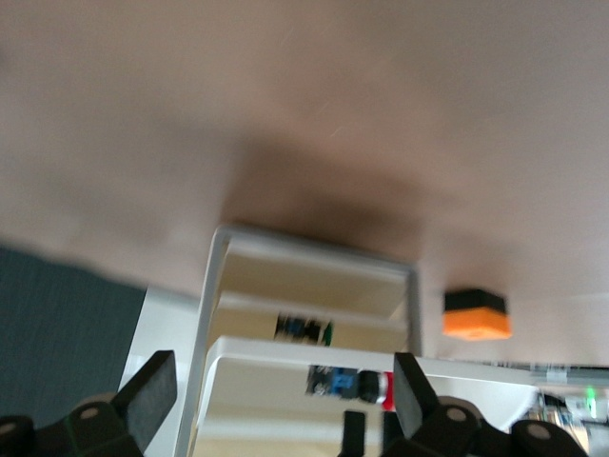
> Camera distance of the surface at 586,112?
[A] 17 inches
[B] 9 inches
B
> Okay, the surface at 326,166 versus the surface at 569,129: which one's closer to the camera?
[A] the surface at 326,166
[B] the surface at 569,129
B
> Note to self: check how much farther the surface at 567,81 is from the camera than the surface at 462,441.
[A] 10 inches
[B] 5 inches
B
> Say the depth of the surface at 169,21.
[A] 4 inches
[B] 8 inches
B
> If I'm looking through this camera, how far away is the surface at 206,344?
[A] 16 inches
[B] 10 inches
[C] 40 inches
[D] 25 inches
A
> Can you estimate how far the surface at 169,21 is from the surface at 586,112?
[A] 73 inches
[B] 10 inches
[C] 38 inches
[D] 20 inches
B
